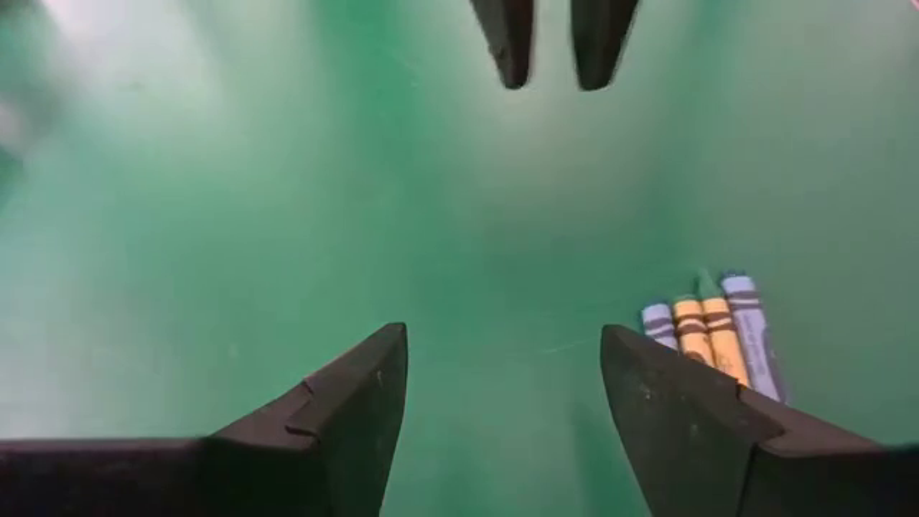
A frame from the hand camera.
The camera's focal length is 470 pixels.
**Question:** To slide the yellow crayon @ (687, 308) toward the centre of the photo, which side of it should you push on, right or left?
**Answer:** right

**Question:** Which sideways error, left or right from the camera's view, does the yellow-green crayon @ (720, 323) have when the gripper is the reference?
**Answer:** right

